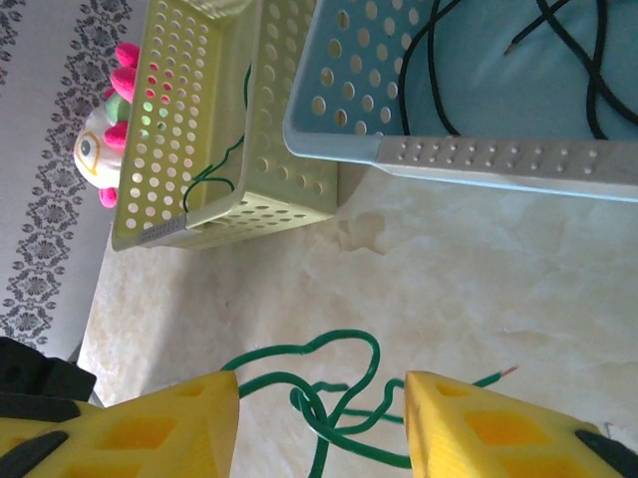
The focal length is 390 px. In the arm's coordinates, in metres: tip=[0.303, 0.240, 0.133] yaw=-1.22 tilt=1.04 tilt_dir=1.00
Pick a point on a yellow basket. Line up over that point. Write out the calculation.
Yellow basket: pixel (200, 47)
Where the gripper would land: (513, 378)
Offset right in the picture ≈ -0.265 m
Offset up in the picture ≈ 0.341 m
Picture right, in the arm's axes = (cos(yaw), sin(yaw)) = (cos(-1.22), sin(-1.22)) = (0.344, -0.939)
Picture up, in the arm's axes = (-sin(yaw), cos(yaw)) = (0.939, 0.344)
Move = offset right × picture right + offset up × picture up = -0.265 × (0.344, -0.939) + 0.341 × (0.939, 0.344) = (0.229, 0.366) m
Target = tip + move = (0.303, 0.240) + (0.229, 0.366) = (0.532, 0.606) m
Distance to move = √(0.229² + 0.366²) = 0.432 m
Lined up to begin with (within 0.02 m)? 0.432 ≥ 0.02, so no
